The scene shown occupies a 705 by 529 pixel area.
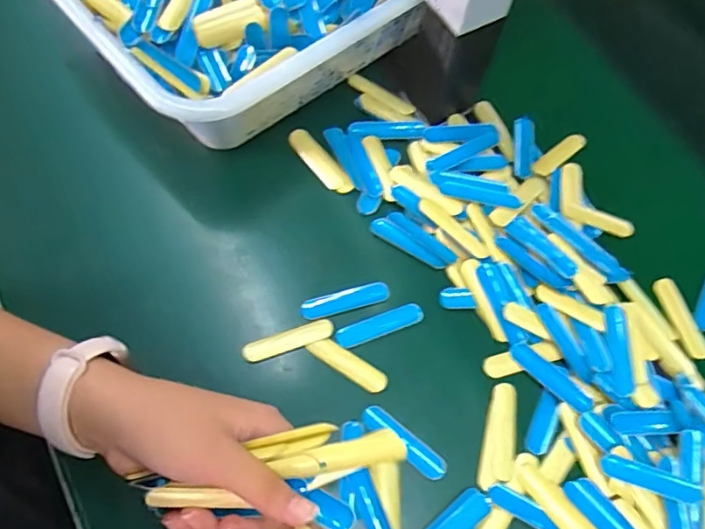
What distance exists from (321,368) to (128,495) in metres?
0.142

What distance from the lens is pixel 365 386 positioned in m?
0.362

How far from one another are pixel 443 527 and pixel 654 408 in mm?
159

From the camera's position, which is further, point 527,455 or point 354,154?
point 354,154

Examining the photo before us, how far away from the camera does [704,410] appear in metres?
0.360

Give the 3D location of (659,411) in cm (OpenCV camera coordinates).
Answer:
(20.2, 9.7, 35.0)

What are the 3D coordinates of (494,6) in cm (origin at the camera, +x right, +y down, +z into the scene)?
(9.1, -16.4, 35.8)

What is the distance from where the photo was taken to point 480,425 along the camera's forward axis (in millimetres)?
354

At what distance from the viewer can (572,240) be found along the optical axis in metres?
0.409

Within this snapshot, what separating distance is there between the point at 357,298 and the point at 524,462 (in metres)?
0.155

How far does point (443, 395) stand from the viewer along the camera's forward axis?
0.362m

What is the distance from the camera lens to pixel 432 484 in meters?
0.335

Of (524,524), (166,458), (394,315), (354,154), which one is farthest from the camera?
(354,154)

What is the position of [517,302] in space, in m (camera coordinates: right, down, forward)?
(0.117, 0.028, 0.383)

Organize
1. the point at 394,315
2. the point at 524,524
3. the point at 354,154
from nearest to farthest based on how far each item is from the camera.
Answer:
the point at 524,524, the point at 394,315, the point at 354,154

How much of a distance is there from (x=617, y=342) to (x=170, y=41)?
14.56 inches

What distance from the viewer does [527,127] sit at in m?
0.458

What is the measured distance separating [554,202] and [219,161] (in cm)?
27.9

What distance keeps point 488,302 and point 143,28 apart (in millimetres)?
307

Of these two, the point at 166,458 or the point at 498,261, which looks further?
the point at 498,261

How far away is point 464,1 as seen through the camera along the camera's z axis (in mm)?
345

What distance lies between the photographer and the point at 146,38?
1.241ft

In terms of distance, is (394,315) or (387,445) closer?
(387,445)
